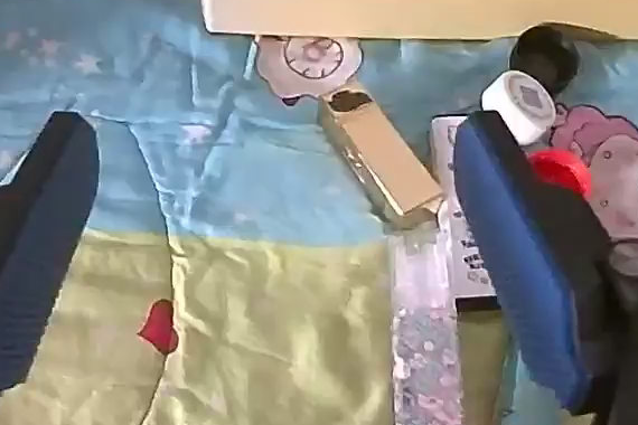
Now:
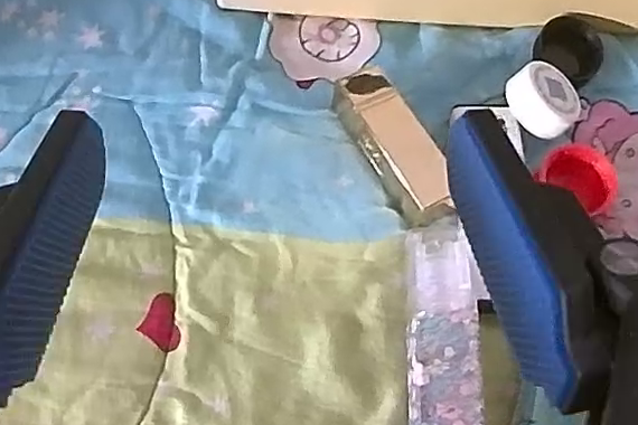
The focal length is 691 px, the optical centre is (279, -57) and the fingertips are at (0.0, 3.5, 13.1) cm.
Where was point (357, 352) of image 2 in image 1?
[345, 351]
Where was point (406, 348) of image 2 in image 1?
[390, 345]
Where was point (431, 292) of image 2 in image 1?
[412, 291]
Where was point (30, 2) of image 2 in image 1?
[31, 32]
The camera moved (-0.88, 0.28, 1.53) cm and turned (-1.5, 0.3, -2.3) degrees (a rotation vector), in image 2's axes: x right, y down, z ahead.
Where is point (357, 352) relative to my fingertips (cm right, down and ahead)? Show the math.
In image 1: (345, 351)
Lens distortion: too large to triangulate
Depth by eye ~ 18.2 cm
Right of the camera ~ 2.4 cm
Down from the camera ~ 12.4 cm
Offset = (right, down, depth) - fingertips = (2.4, 12.4, 18.2) - (0.0, 3.5, 13.1) = (2.4, 8.9, 5.1) cm
Would the fingertips close on that exact spot? no
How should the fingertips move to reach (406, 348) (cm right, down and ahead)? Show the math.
In image 1: (390, 345)
Lens distortion: too large to triangulate
Depth by eye ~ 18.4 cm
Right of the camera ~ 3.9 cm
Down from the camera ~ 12.5 cm
Offset = (right, down, depth) - fingertips = (3.9, 12.5, 18.4) - (0.0, 3.5, 13.1) = (3.9, 9.0, 5.3) cm
Would the fingertips close on that exact spot? no
